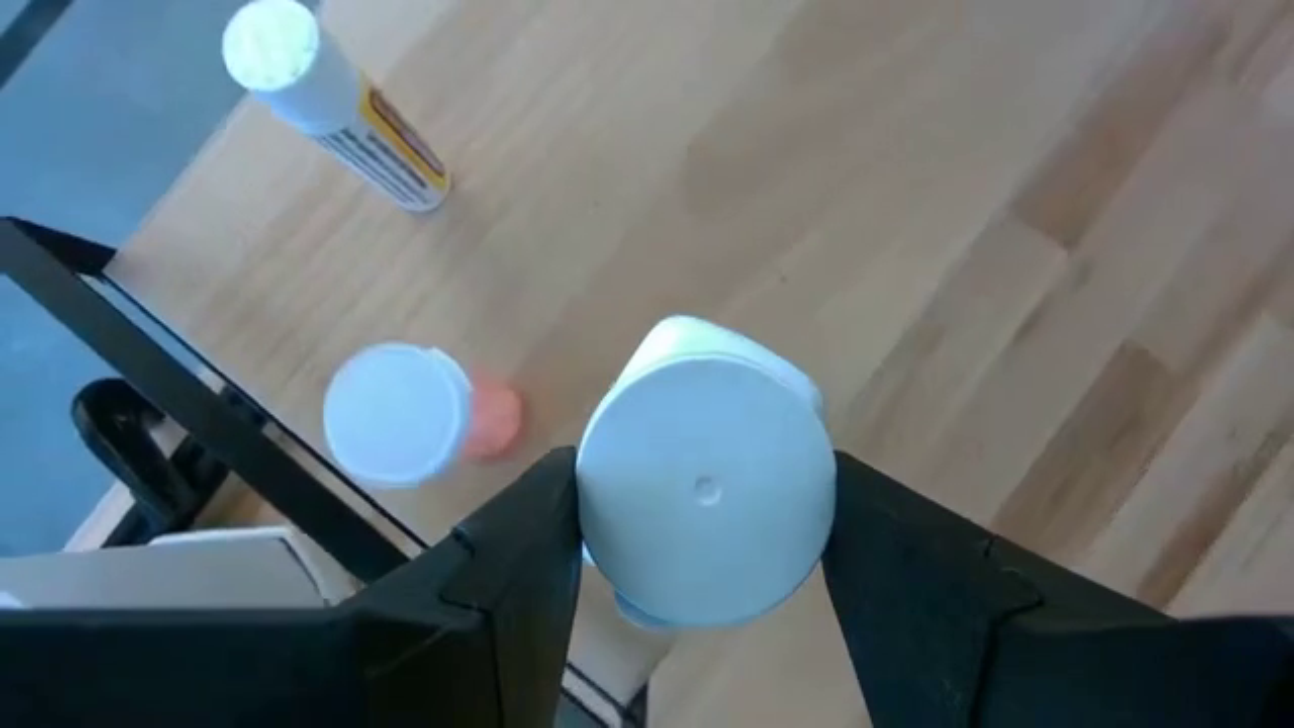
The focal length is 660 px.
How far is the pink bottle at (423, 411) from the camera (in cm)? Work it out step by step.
Physical size ≈ 2.4 cm
Edges: (423, 348), (423, 480)
Apparent size = 480 - 348 = 132 px
Depth = focal length * physical size / apparent size = 660 * 2.4 / 132 = 12.0 cm
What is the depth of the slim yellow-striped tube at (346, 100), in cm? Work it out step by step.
Physical size ≈ 1.7 cm
Edges: (310, 137), (368, 78)
Apparent size = sqrt((368 - 310)^2 + (137 - 78)^2) = 83 px
Depth = focal length * physical size / apparent size = 660 * 1.7 / 83 = 13.5 cm
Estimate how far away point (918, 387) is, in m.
0.319
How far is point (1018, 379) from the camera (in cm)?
31.6
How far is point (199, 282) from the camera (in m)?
0.188
